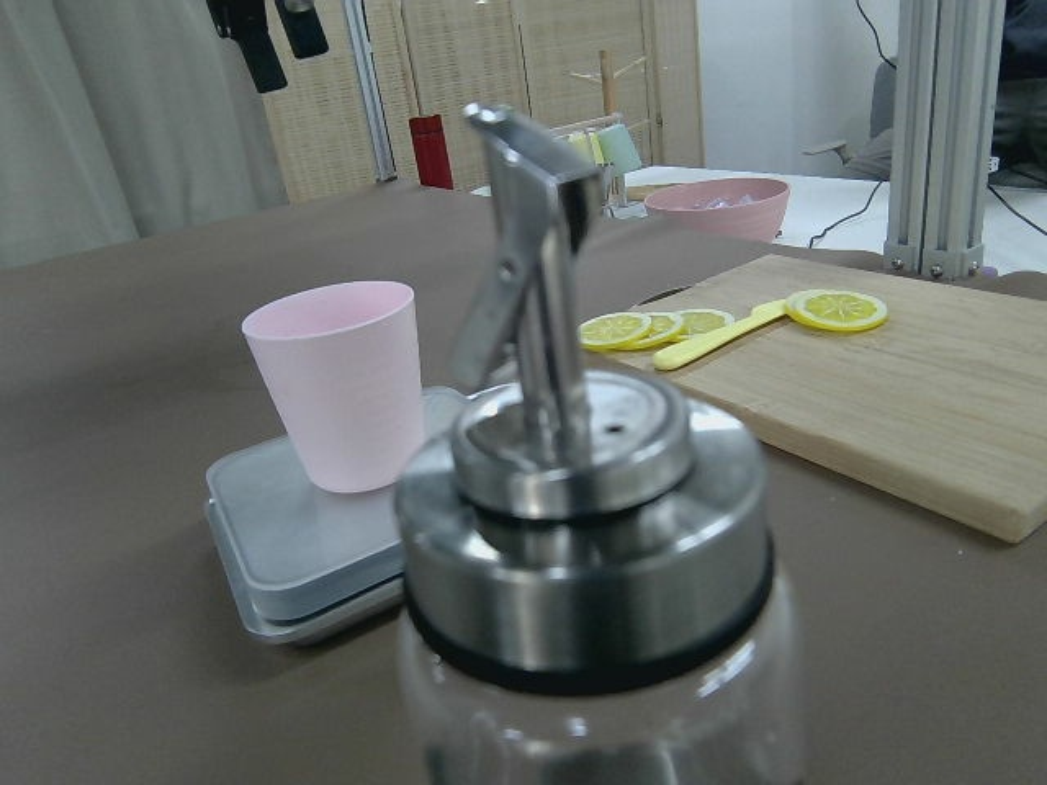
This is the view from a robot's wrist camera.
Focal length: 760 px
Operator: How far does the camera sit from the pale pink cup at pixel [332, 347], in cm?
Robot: Approximately 30.8cm.
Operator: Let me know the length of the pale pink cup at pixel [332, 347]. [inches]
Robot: Approximately 4.1in.
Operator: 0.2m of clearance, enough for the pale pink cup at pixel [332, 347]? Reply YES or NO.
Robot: YES.
